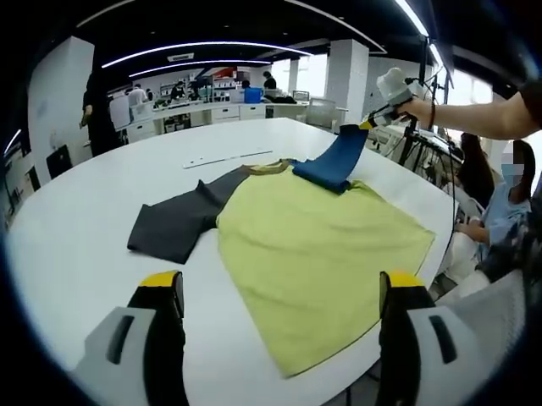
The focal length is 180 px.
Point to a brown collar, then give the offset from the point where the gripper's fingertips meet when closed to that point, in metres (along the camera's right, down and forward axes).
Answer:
[269, 167], offset (-0.022, -0.135, 0.336)

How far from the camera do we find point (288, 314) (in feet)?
0.562

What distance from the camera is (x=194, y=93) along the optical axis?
163.27 inches

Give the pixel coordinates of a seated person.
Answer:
(500, 211)

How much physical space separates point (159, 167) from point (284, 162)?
40.0cm

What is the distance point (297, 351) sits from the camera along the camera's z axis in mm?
134

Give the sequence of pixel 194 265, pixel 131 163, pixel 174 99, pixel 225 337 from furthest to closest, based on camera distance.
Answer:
1. pixel 174 99
2. pixel 131 163
3. pixel 194 265
4. pixel 225 337

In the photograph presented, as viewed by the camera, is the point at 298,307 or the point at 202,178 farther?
the point at 202,178

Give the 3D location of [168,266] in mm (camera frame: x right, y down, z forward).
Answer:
(-159, 94, 210)

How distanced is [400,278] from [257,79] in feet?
22.602

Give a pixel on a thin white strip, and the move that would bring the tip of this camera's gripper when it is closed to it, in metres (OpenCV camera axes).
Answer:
[227, 158], offset (-0.159, -0.181, 0.409)

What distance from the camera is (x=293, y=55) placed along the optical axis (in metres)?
4.487

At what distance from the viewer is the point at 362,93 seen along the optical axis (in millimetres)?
3605

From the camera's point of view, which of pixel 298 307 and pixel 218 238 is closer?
pixel 298 307

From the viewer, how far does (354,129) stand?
430 millimetres

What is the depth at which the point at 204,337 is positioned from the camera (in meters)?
0.138

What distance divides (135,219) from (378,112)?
1.936ft

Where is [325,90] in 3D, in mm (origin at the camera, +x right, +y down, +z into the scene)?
(1217, -2901, 3959)

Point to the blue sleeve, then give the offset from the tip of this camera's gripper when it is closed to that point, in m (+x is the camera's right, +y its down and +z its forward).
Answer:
(337,161), offset (0.153, -0.152, 0.315)

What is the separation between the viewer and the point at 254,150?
1.940 ft

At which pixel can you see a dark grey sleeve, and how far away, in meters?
(174, 222), 0.271 meters

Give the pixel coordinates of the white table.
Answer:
(76, 211)

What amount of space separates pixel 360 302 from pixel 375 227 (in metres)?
0.154
